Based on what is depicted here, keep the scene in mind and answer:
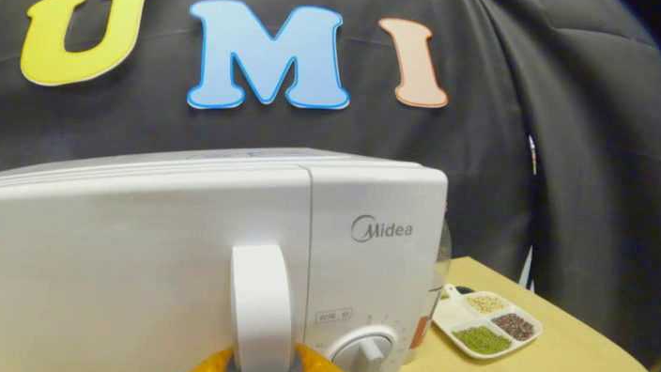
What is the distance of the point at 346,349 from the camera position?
14.6 centimetres

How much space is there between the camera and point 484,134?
0.802 metres

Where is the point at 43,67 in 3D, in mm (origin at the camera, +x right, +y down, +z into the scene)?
(-581, -326, 372)

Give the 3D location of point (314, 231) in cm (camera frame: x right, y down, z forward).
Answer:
(-0.7, 2.3, 13.4)

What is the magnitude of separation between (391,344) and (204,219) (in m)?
0.136

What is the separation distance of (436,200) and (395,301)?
0.066 meters

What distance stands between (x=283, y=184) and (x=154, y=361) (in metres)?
0.137

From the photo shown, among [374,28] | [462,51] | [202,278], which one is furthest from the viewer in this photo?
[462,51]

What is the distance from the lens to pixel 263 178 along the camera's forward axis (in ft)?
0.410

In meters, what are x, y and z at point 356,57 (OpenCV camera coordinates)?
(0.081, -0.362, 0.691)

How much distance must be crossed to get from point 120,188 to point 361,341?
6.09 inches

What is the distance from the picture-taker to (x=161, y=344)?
0.121 m

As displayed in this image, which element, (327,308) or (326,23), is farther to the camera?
(326,23)

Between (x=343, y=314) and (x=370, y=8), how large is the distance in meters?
0.869

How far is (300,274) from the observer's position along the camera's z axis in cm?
13.6

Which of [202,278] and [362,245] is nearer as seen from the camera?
[202,278]

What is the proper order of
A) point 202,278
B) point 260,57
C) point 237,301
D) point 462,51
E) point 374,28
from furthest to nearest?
point 462,51 > point 374,28 > point 260,57 > point 202,278 > point 237,301

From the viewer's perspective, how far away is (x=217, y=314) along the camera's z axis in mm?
126

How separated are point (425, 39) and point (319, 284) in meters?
0.891

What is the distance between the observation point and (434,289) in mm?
278

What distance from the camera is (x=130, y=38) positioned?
469mm

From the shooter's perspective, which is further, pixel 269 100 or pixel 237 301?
pixel 269 100

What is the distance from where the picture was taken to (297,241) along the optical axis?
13.3 centimetres
